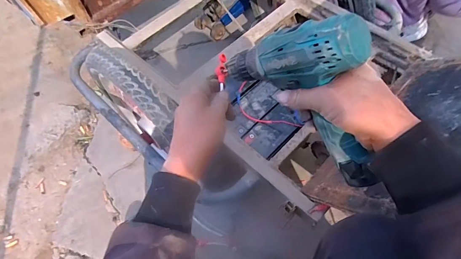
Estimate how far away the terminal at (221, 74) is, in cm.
44.1
